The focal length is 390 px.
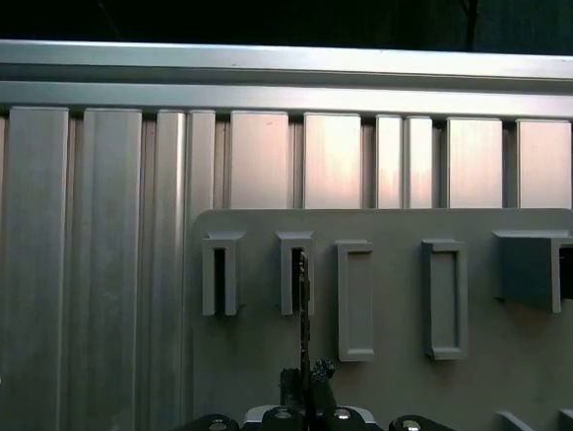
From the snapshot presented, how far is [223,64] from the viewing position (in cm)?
21.0

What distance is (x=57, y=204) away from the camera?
20.3cm

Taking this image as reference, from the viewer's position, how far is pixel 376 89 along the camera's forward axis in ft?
0.71

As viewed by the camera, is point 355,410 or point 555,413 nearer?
point 355,410

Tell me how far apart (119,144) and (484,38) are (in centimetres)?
116.8

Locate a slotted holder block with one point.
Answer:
(295, 272)

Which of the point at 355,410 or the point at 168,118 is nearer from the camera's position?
the point at 355,410

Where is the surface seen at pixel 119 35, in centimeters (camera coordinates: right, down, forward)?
(-44.1, -47.3, 101.8)

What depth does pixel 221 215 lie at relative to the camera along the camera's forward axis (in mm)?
201

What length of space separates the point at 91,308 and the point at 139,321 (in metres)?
0.03

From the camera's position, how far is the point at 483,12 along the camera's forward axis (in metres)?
1.08

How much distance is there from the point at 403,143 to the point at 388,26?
992 mm

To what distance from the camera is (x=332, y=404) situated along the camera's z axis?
0.13 metres

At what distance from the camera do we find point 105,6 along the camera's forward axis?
1.02 m

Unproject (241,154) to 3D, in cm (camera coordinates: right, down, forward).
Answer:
(-2.4, -3.3, 20.9)

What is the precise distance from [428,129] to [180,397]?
0.643 ft

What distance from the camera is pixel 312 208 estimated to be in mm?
209
